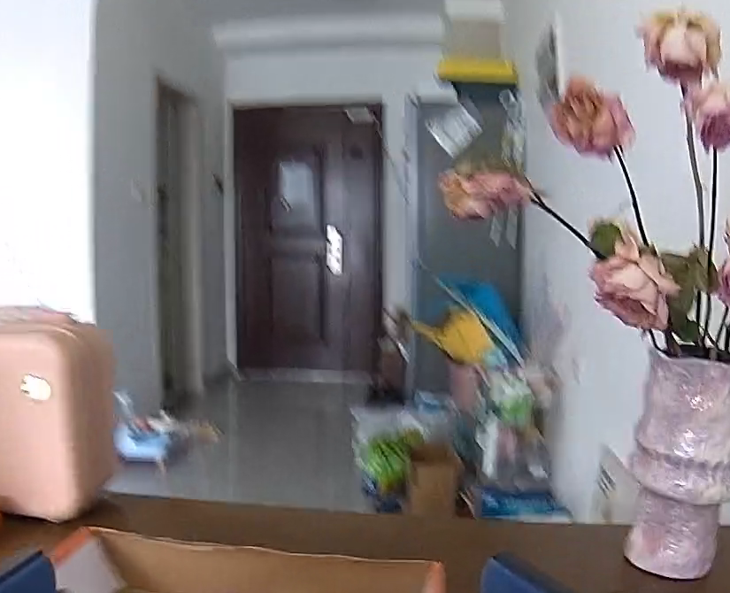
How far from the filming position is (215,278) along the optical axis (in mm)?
4698

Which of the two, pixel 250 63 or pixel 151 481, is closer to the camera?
pixel 151 481

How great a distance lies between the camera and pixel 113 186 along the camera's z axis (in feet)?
9.95

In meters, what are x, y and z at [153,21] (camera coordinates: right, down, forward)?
(-1.150, -1.631, 3.441)

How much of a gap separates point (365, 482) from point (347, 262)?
2426 mm

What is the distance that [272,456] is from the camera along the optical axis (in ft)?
10.66

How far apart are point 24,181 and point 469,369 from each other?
2.19 m

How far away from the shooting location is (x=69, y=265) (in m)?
2.81

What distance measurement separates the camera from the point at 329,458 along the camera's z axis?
327.4cm

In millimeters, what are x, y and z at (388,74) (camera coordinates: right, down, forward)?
(214, -1676, 4780)

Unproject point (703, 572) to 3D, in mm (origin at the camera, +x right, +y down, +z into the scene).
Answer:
(384, 281, 609)

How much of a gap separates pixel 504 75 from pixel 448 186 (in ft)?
9.41

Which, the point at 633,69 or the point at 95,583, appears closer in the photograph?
the point at 95,583

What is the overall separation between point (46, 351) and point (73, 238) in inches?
93.33

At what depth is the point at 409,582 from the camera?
0.52 metres

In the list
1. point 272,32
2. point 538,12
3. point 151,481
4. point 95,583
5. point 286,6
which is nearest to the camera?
point 95,583

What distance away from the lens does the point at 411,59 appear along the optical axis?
4.74 m

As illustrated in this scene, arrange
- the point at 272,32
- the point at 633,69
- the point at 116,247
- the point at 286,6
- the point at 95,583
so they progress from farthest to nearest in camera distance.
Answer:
the point at 272,32 → the point at 286,6 → the point at 116,247 → the point at 633,69 → the point at 95,583

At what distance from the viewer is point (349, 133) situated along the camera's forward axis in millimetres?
4867

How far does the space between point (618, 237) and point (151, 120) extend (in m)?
3.40

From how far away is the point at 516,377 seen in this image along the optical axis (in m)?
2.14

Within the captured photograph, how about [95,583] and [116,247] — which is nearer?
[95,583]

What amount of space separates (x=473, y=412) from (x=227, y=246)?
9.713 ft
